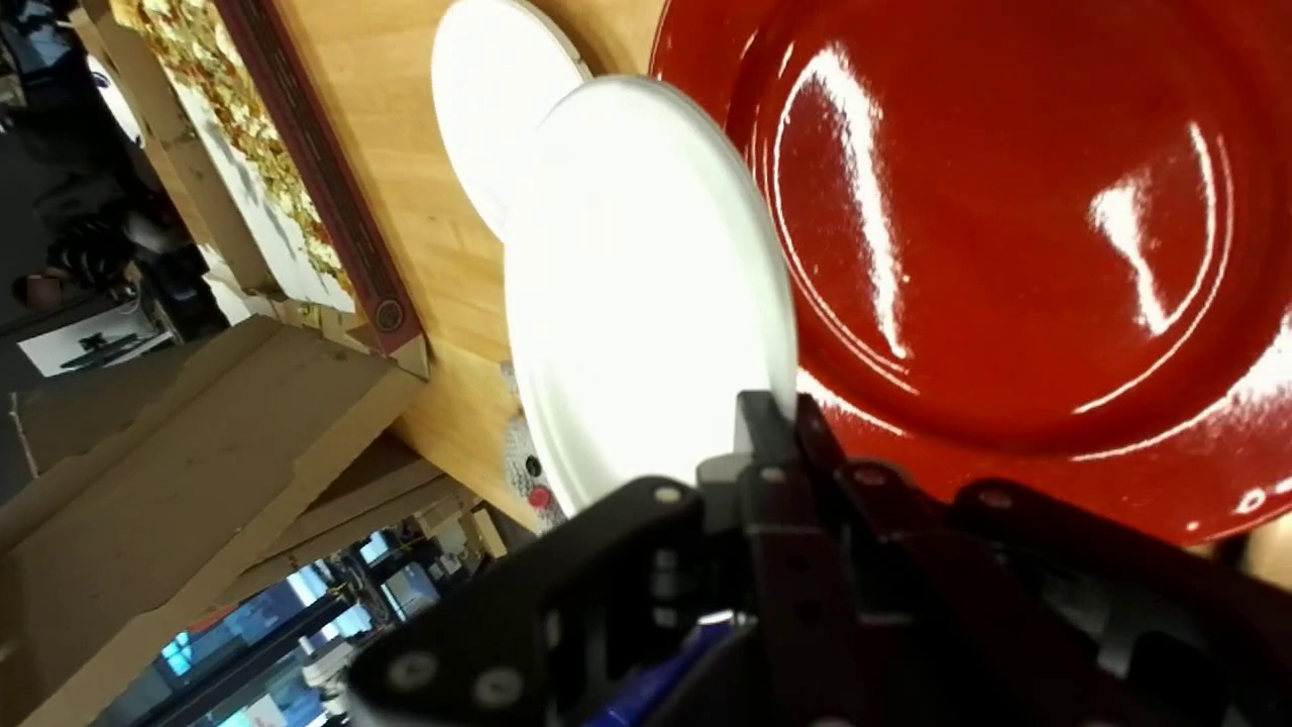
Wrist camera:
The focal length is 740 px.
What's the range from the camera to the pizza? about 69.5 cm
